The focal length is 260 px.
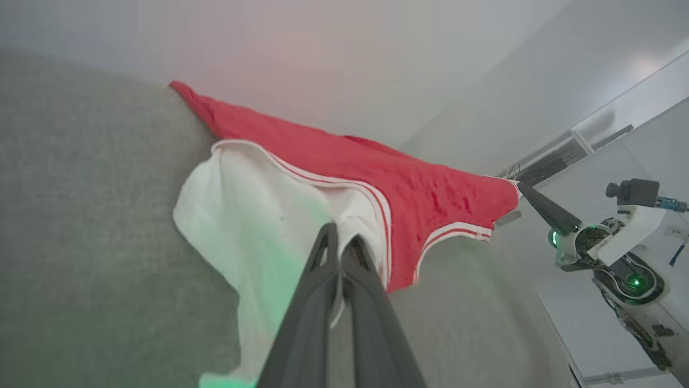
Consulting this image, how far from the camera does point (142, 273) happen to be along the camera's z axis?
0.481 feet

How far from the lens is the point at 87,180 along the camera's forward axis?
15.9 centimetres

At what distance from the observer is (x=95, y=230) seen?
145mm

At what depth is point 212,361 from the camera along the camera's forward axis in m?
0.141

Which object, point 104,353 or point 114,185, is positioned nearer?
point 104,353

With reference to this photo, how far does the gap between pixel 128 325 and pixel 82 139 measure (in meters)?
0.131

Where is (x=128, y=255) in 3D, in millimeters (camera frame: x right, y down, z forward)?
(-123, 40, 148)

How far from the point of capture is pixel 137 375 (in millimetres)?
120

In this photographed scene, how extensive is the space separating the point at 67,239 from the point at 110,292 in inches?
1.50

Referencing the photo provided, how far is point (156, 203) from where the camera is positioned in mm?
175

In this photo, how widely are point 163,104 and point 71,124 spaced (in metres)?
0.070

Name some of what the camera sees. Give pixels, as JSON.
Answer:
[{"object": "garment", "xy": [430, 189]}]

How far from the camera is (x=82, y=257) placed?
135mm

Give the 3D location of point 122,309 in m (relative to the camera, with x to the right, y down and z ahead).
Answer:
(-0.114, 0.063, 0.132)

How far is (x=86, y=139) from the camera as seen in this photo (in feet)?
0.570

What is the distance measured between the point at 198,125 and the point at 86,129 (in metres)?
0.080
